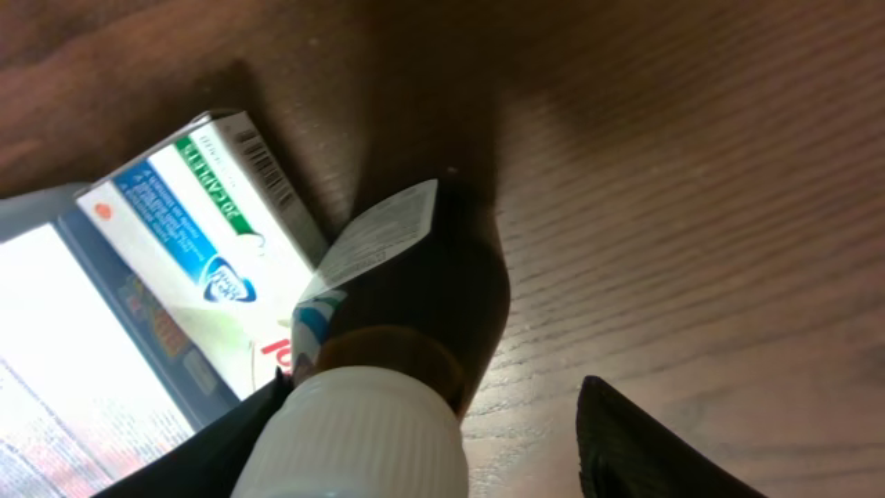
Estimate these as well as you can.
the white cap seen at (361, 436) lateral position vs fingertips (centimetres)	left: 1
